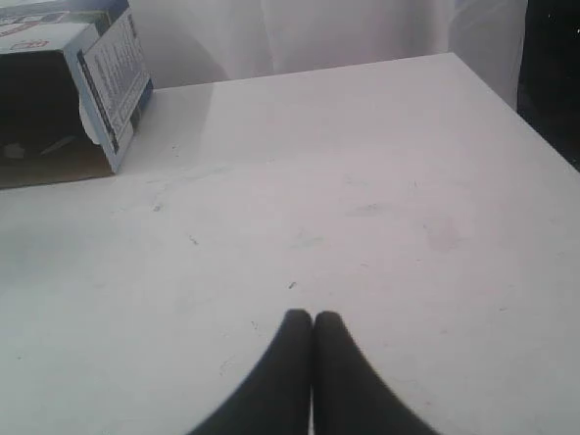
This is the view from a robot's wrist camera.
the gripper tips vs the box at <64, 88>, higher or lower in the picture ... lower
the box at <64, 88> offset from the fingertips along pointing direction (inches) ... 13.9
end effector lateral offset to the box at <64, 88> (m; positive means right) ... -0.219
